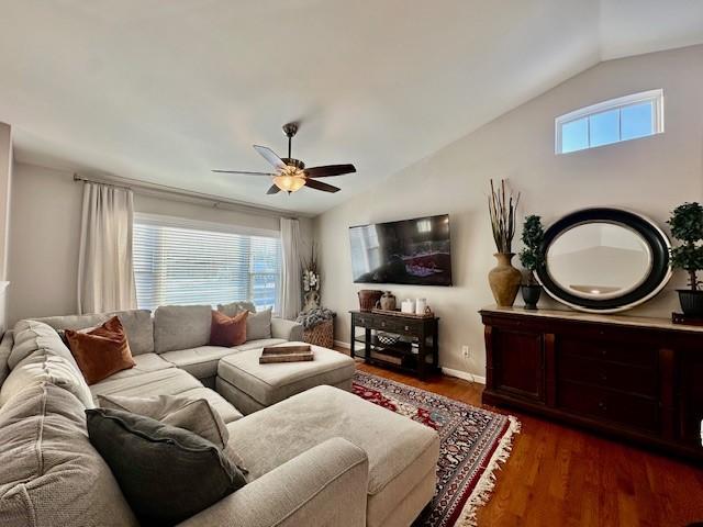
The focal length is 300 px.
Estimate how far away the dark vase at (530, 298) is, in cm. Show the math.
Endpoints: (530, 284), (530, 309)
Real size ≈ 24.1 cm
Apparent size = 309 − 284 = 25 px
Distance = focal length × real size / apparent size = 300 × 24.1 / 25 = 289.2 cm
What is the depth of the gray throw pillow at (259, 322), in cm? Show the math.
Endpoints: (259, 310), (259, 339)
Real size ≈ 33.9 cm
Apparent size = 339 − 310 = 29 px
Distance = focal length × real size / apparent size = 300 × 33.9 / 29 = 350.7 cm
